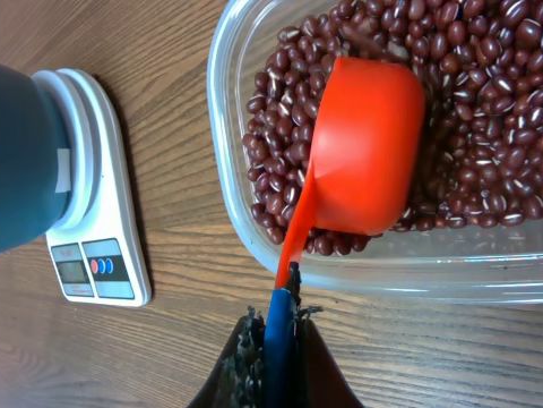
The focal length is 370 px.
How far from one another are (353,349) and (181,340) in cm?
16.0

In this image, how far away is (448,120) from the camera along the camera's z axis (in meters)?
0.125

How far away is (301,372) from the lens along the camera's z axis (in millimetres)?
67

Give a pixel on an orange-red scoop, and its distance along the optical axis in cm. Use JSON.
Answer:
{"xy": [364, 147], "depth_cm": 10.5}

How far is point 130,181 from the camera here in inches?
12.88

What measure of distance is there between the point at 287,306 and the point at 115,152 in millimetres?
272

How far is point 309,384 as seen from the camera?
2.41 inches

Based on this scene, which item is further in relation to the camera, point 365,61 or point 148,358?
point 148,358

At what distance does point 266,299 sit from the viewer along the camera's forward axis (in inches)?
9.52

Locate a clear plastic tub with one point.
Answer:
(425, 272)

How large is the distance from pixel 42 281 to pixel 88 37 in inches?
12.32

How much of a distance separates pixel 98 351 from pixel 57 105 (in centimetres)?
25.8

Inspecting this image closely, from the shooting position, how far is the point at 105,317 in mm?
385

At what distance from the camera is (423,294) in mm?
109

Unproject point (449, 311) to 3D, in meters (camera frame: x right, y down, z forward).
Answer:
(0.084, 0.051, 0.170)

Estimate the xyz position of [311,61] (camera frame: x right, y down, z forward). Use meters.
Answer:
(0.015, -0.051, 0.132)

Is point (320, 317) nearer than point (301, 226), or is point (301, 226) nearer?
point (301, 226)

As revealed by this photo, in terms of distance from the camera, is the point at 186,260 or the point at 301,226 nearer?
the point at 301,226

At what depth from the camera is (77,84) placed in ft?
1.037
